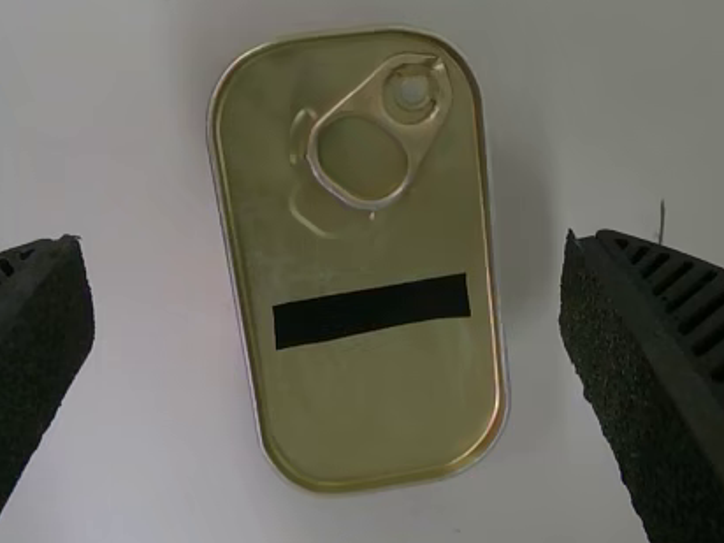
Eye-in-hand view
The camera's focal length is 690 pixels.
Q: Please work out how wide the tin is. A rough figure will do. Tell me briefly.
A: A grasp on the tin requires a jaw opening of about 0.06 m.
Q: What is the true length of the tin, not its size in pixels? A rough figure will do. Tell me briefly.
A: From one end to the other, the tin is roughly 0.10 m.
